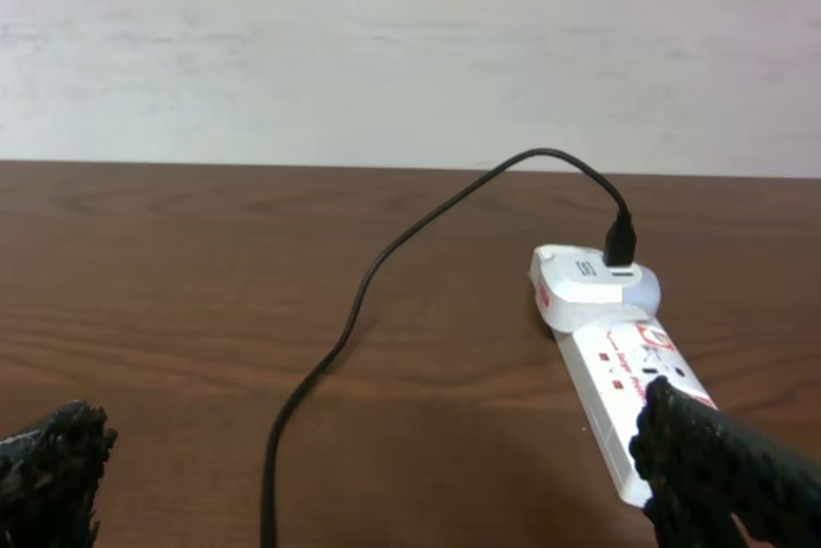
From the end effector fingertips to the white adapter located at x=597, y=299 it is 27 centimeters.
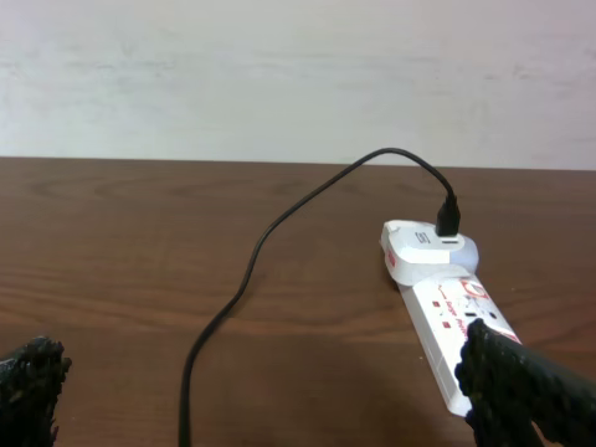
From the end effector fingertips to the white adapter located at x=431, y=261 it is 27 centimeters.
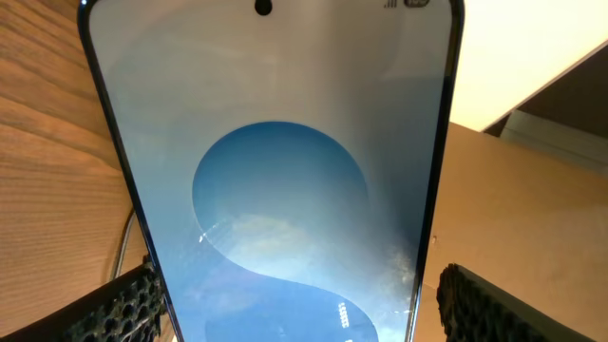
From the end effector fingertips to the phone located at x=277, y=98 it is 6 centimeters.
